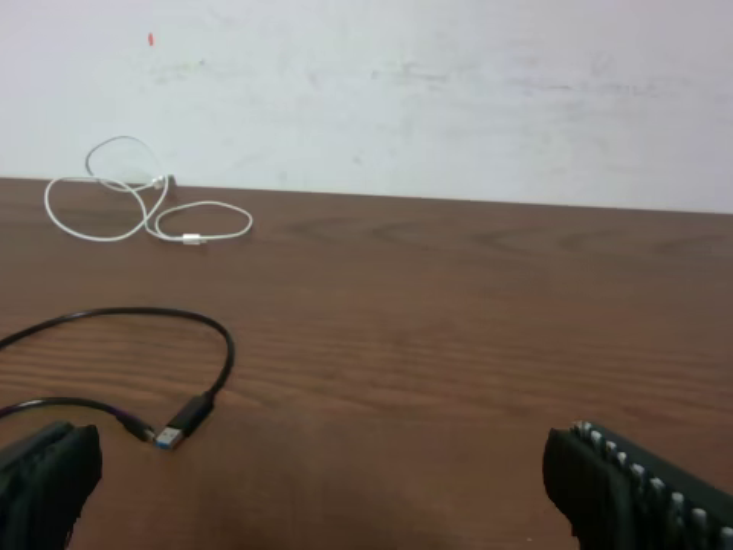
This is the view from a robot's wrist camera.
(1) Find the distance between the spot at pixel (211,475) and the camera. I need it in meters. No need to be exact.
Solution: About 0.27 meters
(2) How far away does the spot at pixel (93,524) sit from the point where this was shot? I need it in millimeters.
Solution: About 238 millimeters
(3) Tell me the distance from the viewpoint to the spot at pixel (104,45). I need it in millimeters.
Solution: About 514 millimeters
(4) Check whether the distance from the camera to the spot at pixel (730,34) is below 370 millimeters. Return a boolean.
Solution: False
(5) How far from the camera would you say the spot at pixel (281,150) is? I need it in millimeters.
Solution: About 584 millimeters
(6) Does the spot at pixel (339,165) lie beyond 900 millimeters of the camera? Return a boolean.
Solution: False
